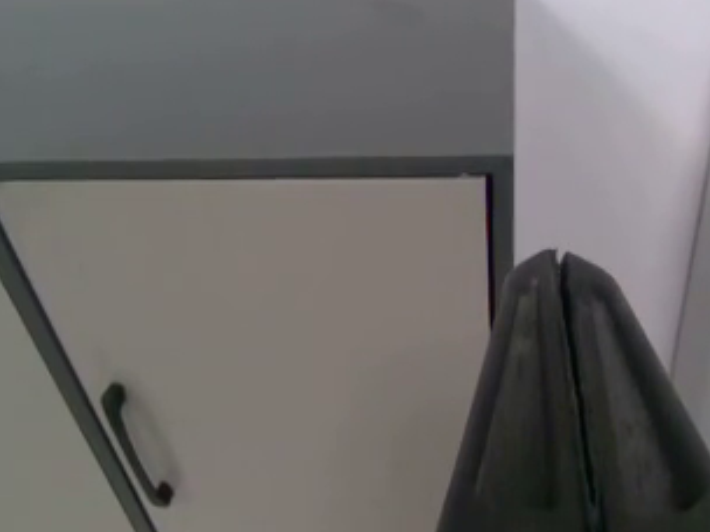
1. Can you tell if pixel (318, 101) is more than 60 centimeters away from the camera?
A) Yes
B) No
B) No
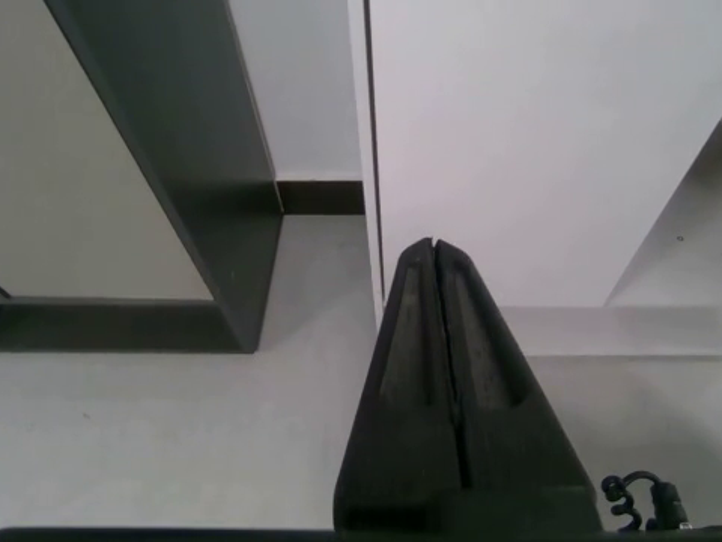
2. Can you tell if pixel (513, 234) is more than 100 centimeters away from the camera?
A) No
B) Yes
A) No
